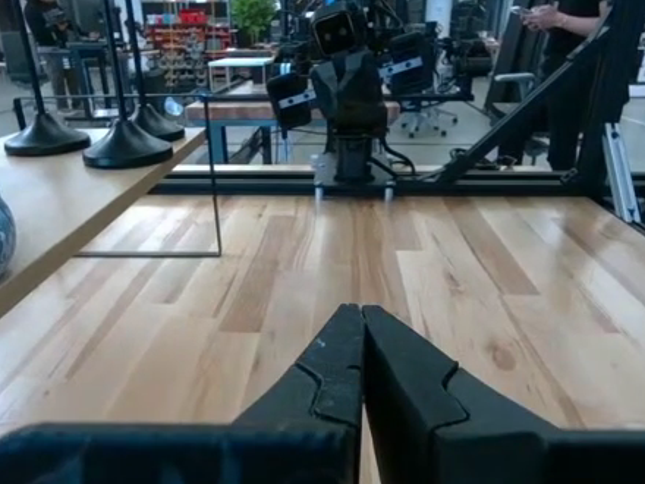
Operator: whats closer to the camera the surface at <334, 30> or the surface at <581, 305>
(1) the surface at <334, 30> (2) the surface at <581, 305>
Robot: 2
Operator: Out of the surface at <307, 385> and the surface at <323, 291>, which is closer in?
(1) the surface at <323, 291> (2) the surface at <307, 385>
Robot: 2
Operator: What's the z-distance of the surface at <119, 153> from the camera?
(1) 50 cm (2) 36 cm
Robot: 2
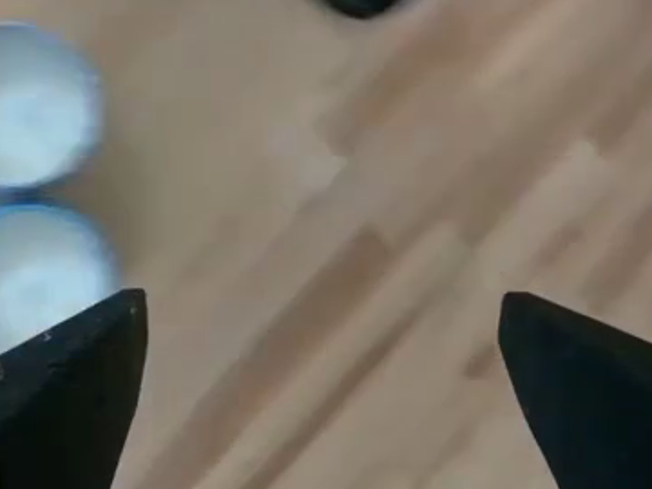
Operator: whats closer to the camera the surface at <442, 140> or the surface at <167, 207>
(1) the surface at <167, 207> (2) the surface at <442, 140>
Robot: 1
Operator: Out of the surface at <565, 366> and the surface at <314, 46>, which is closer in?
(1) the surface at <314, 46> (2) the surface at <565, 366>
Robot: 2
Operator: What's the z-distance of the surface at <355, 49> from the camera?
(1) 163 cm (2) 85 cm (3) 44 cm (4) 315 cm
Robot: 3
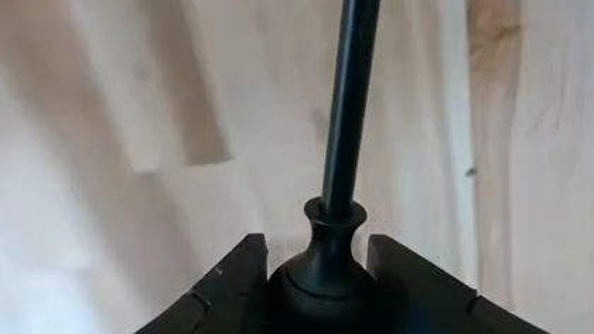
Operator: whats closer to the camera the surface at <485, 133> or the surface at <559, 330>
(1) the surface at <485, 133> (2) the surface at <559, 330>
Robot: 1
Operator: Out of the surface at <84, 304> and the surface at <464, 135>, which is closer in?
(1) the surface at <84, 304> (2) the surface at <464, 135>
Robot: 2
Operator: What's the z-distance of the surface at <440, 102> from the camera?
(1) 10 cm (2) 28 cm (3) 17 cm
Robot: 3
